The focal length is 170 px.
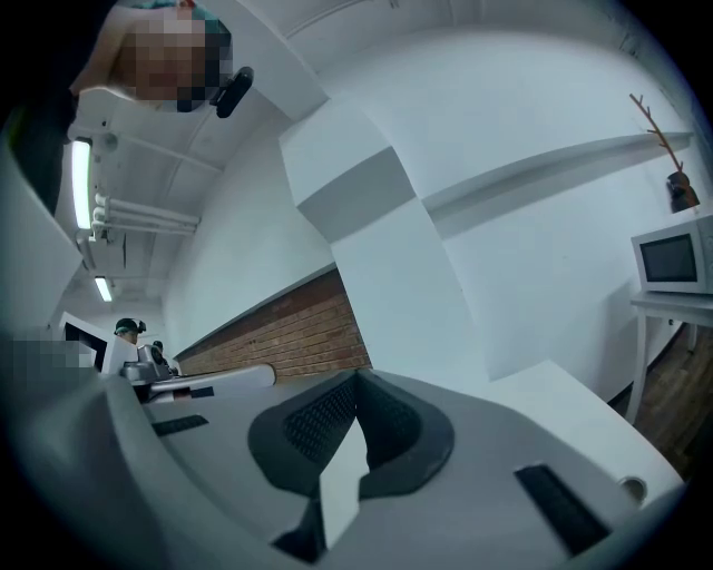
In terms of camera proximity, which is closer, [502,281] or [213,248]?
[502,281]

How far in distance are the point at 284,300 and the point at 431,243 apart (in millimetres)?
916

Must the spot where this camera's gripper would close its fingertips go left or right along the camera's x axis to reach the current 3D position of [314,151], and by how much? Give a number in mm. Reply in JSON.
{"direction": "left", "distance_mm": 160}

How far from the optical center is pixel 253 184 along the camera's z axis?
1034 millimetres

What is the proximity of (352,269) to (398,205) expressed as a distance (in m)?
0.294

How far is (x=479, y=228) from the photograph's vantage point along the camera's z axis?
59.8cm

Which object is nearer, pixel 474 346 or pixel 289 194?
pixel 474 346

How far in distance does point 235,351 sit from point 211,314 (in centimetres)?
42.6

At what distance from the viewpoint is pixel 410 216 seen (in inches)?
21.70

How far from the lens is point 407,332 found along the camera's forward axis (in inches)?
22.09

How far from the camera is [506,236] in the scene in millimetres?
551

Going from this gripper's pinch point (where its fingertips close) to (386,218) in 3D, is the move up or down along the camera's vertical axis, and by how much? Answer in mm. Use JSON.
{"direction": "up", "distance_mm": 296}

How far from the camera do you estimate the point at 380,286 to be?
60.1 centimetres

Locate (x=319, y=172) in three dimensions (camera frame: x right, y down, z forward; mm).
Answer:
(-138, -405, 530)

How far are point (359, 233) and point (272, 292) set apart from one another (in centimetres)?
61.6

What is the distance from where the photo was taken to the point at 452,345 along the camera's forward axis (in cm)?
49.6

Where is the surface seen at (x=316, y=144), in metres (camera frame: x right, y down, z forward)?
(-0.161, -0.556, 0.541)

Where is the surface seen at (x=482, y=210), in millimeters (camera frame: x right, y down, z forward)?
(533, -316, 587)

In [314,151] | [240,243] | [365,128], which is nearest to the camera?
[365,128]

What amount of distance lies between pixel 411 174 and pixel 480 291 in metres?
0.542

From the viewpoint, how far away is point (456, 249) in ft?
2.098

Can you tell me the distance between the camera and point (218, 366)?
1563mm

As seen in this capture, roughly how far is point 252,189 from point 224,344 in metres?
1.530

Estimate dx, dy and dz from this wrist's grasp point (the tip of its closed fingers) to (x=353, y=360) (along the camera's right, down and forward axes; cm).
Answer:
(-1.4, 34.5, 74.0)

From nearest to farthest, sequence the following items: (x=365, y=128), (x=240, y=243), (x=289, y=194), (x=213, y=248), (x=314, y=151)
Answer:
1. (x=365, y=128)
2. (x=314, y=151)
3. (x=289, y=194)
4. (x=240, y=243)
5. (x=213, y=248)

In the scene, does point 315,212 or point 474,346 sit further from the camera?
point 315,212

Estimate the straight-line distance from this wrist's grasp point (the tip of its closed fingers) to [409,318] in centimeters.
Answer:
49.2
